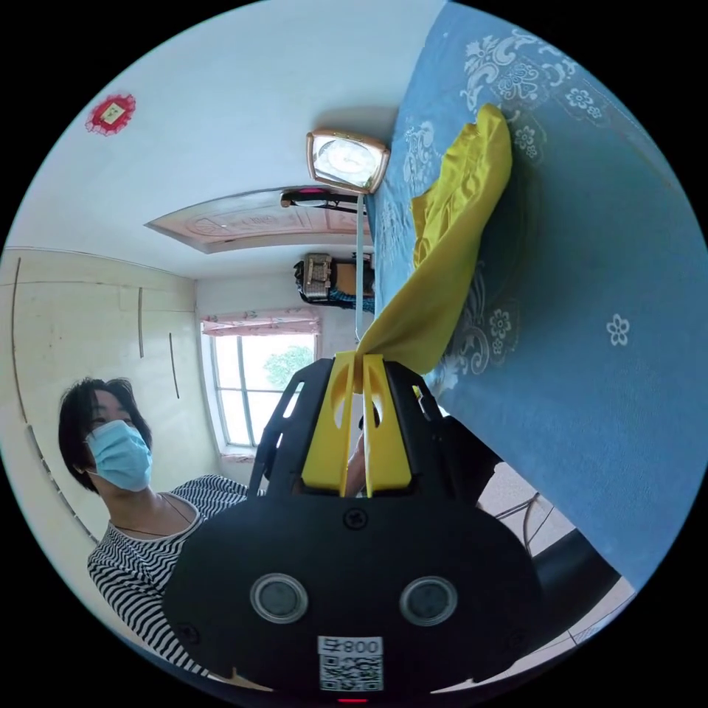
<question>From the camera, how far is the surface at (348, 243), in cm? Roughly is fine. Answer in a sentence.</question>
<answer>The surface at (348, 243) appears at a camera distance of 254 centimetres.</answer>
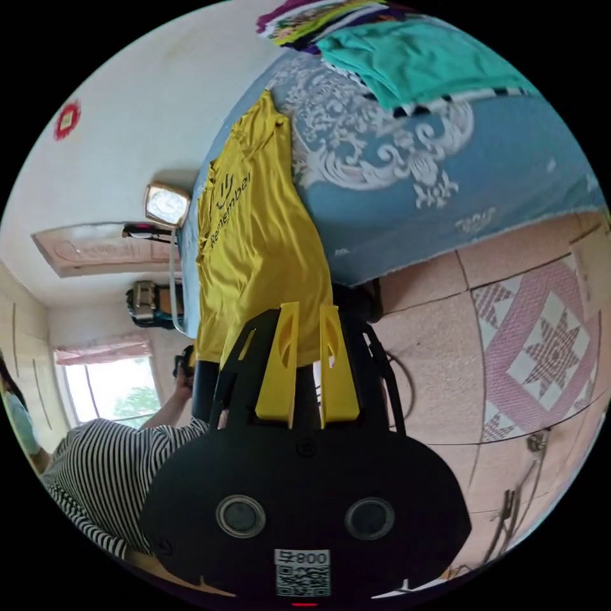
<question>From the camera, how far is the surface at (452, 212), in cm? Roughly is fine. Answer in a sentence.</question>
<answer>The surface at (452, 212) appears at a camera distance of 21 centimetres.</answer>
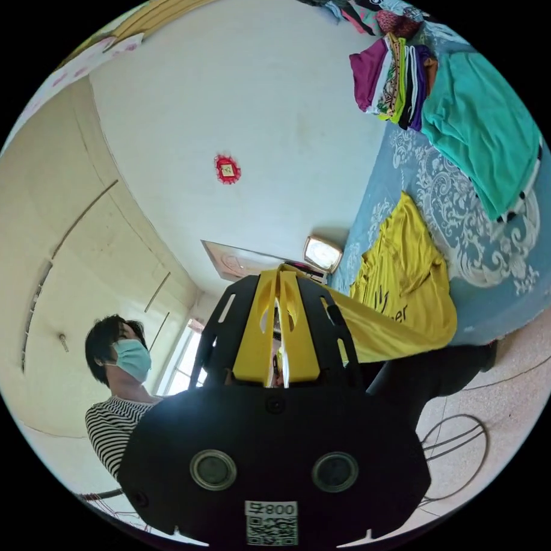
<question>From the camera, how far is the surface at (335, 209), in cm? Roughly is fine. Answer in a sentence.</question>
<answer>The surface at (335, 209) appears at a camera distance of 154 centimetres.</answer>
